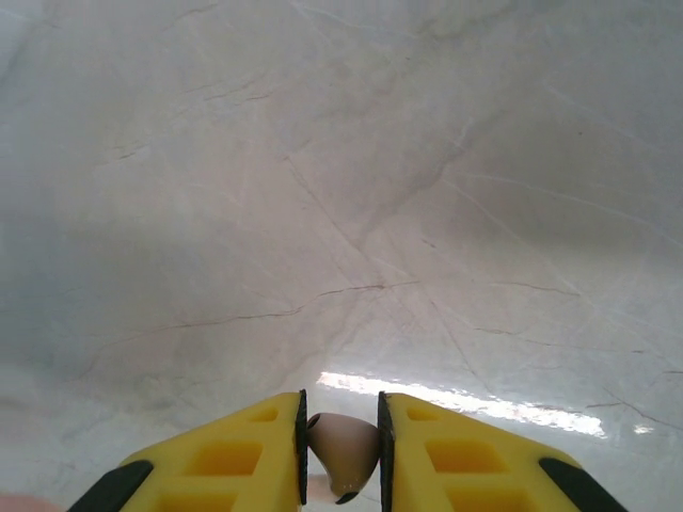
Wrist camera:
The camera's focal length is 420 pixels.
- Out of the point at (586,413) and the point at (164,253), which is closer in?
- the point at (586,413)
- Range to the point at (525,363) in centimetres?
- 13.6 centimetres
- Find the depth of the point at (486,337). Report lengths in centimetres.
- 13.9 centimetres
